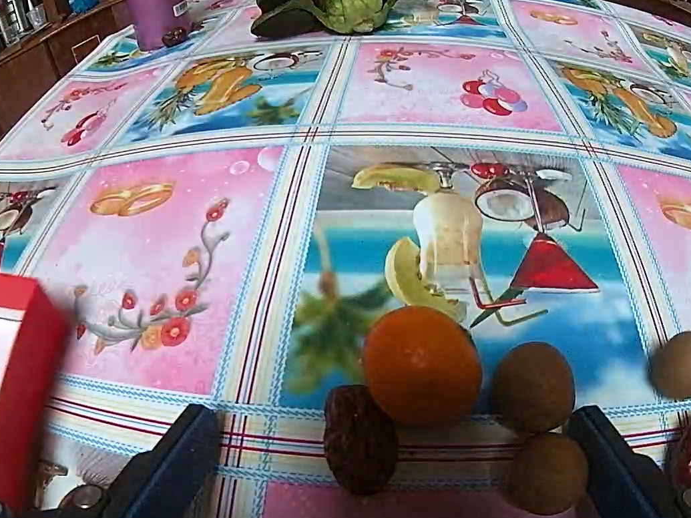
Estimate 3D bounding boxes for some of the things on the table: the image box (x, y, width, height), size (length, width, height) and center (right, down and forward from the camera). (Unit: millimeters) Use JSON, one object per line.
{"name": "orange fruit", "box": [362, 306, 120, 120], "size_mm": [28, 25, 29], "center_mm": [19, 32, 101]}

